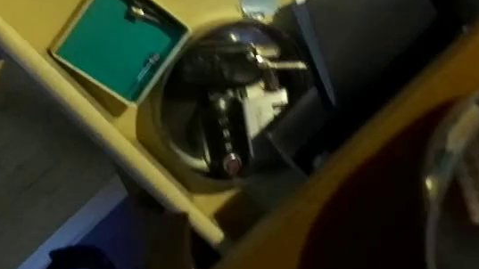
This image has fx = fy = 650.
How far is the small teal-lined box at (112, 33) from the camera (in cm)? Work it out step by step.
Real size ≈ 7.2 cm
Edges: (77, 9), (162, 69)
Size in pixels = √((162 − 77)² + (69 − 9)²) = 104 px
Depth = focal length × real size / size in pixels = 650 × 7.2 / 104 = 45.0 cm
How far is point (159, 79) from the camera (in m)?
0.476
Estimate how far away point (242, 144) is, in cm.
50.8
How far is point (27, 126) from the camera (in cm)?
149.8
